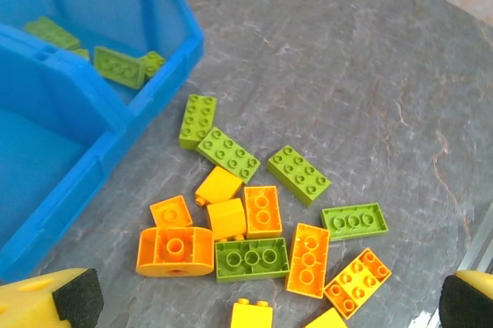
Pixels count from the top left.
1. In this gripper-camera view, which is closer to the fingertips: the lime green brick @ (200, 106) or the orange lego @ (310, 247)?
The orange lego
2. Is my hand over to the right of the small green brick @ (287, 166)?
No
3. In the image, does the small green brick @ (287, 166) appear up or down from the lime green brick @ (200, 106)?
Down
